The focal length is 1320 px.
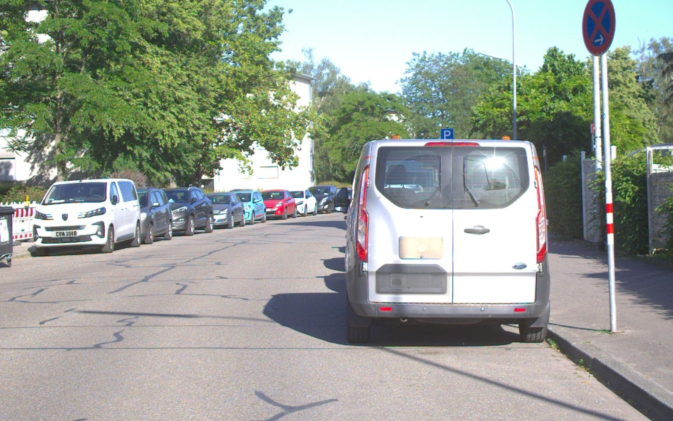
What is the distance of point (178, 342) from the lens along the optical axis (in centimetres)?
1310

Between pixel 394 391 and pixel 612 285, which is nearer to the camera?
pixel 394 391

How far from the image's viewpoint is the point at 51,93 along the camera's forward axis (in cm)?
5596

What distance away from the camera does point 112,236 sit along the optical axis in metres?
32.4

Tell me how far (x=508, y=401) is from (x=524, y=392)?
0.40m

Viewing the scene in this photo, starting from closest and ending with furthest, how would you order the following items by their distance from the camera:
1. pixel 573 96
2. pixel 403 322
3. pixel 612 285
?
pixel 403 322 < pixel 612 285 < pixel 573 96

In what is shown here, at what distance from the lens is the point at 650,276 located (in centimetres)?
1906

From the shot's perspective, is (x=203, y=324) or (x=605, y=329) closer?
(x=605, y=329)

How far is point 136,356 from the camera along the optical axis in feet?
39.7

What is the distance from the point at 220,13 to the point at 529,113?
106 ft

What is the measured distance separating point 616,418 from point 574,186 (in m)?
22.0

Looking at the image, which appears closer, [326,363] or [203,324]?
[326,363]

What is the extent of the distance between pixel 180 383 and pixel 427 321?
281cm

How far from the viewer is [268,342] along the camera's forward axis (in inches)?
517

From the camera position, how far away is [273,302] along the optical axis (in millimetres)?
17316

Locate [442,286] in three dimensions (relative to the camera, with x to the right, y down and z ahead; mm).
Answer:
(976, 694, 12170)

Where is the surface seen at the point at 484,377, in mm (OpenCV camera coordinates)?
(1193, 1339, 10675)

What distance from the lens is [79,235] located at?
32378 mm

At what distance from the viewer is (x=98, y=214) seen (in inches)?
1281

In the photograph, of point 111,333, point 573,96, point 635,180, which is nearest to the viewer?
point 111,333

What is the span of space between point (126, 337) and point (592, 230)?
1839cm

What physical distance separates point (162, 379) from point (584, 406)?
11.1ft

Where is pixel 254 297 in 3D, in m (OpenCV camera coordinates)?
(-1.12, 1.18, 18.11)
